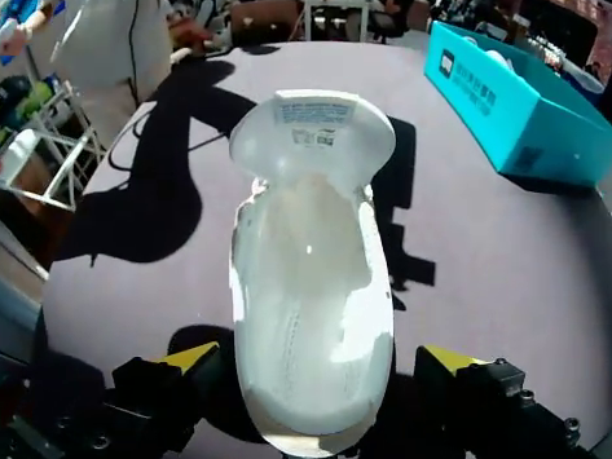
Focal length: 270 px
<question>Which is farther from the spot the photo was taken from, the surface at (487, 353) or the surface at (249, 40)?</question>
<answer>surface at (249, 40)</answer>
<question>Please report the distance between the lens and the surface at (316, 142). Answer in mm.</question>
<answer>131</answer>
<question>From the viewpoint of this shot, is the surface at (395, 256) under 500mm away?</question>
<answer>yes</answer>
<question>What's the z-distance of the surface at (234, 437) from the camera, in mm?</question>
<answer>161</answer>
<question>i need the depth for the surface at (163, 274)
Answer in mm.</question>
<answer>247</answer>
